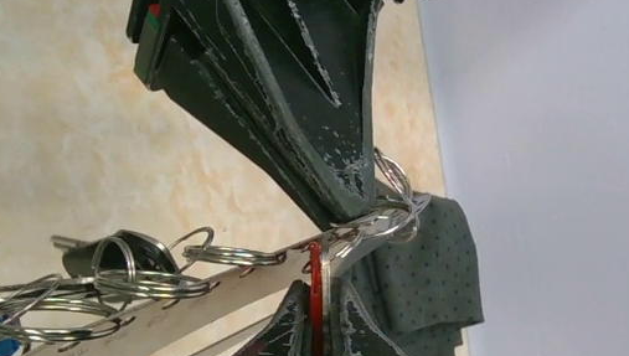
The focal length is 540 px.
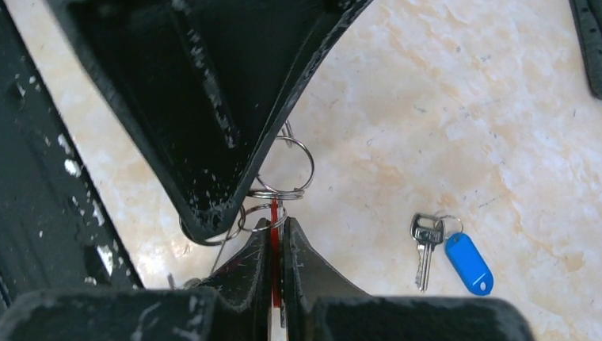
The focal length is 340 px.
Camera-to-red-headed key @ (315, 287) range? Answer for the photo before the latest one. Roughly 12.4 cm.
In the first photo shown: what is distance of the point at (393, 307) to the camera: Roughly 58.2 cm.
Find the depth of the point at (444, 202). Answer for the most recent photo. Roughly 25.4 cm.
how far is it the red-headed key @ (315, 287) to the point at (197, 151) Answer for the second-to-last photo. Roughly 37.8 cm.
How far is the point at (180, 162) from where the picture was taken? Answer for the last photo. Roughly 9.0 cm.
